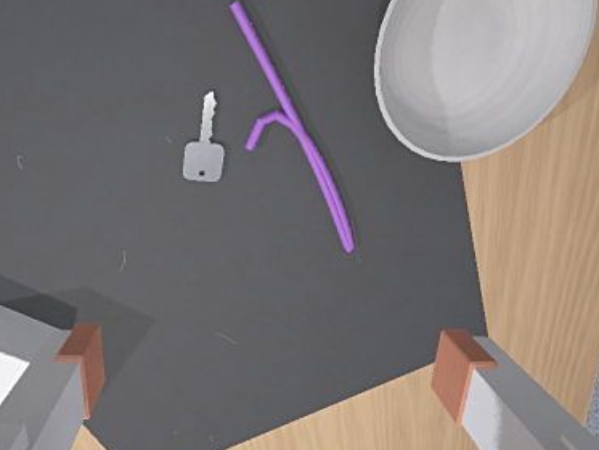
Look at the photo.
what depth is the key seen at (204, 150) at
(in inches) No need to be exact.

11

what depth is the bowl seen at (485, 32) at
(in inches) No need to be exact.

12

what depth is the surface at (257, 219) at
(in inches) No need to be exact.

12

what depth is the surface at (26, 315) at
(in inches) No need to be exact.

11

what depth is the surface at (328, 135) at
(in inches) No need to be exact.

12

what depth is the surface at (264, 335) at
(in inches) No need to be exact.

14

